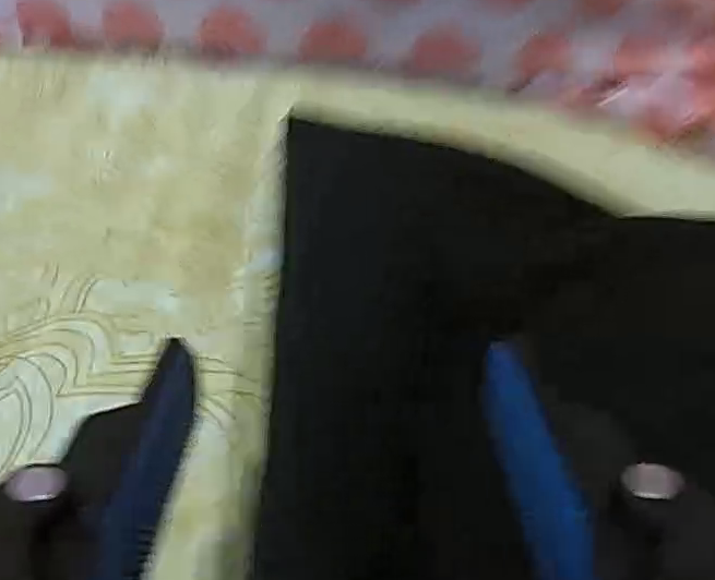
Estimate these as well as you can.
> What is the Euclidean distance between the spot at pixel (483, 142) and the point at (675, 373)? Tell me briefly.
Close to 130 mm.
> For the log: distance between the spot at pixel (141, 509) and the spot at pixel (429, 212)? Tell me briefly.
About 128 mm, straight-line.
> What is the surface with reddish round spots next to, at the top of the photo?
The pale yellow patterned surface
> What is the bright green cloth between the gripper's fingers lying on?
The cloth there is black, not bright green, and it lies on a pale yellow patterned surface.
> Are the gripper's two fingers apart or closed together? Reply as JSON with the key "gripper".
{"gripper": "apart"}
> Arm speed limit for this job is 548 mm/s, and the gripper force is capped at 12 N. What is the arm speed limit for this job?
The arm speed limit is 548 mm/s.
